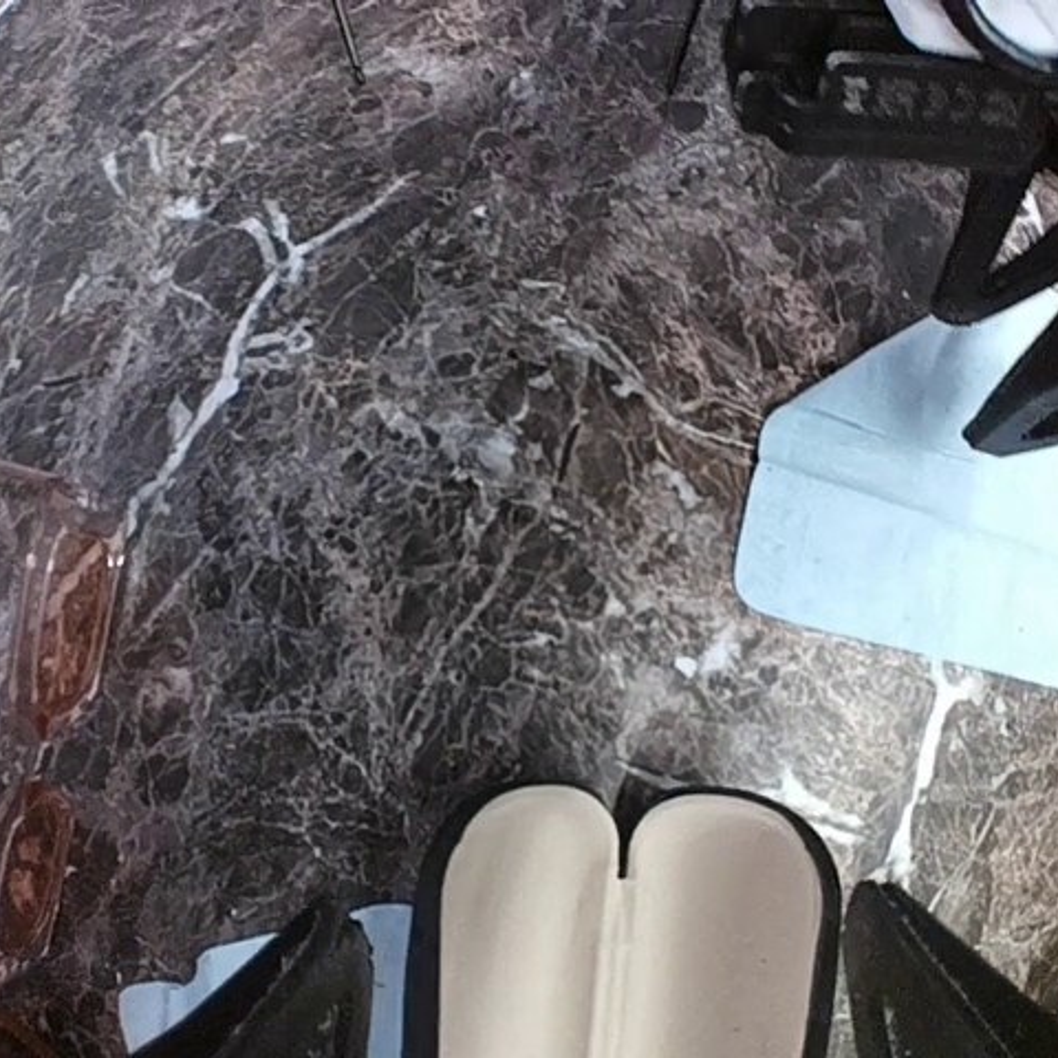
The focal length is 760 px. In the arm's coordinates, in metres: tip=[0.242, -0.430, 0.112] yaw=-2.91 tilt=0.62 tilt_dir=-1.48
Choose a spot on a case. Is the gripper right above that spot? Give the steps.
Case: pixel (682, 935)
Spot straight below the gripper: (575, 824)
Gap right in the picture ≈ 0.026 m
Gap up in the picture ≈ -0.032 m
Picture right, in the arm's axes = (cos(yaw), sin(yaw)) = (cos(-2.91), sin(-2.91)) = (-0.973, -0.230)
Picture up, in the arm's axes = (-sin(yaw), cos(yaw)) = (0.230, -0.973)
Move = gap right × picture right + gap up × picture up = 0.026 × (-0.973, -0.230) + (-0.032) × (0.230, -0.973) = (-0.033, 0.025) m
Goal = tip + move = (0.242, -0.430) + (-0.033, 0.025) = (0.209, -0.405) m
Distance to move = √((-0.033)² + 0.025²) = 0.041 m
Lined up (within 0.02 m)? 0.041 ≥ 0.02, so no
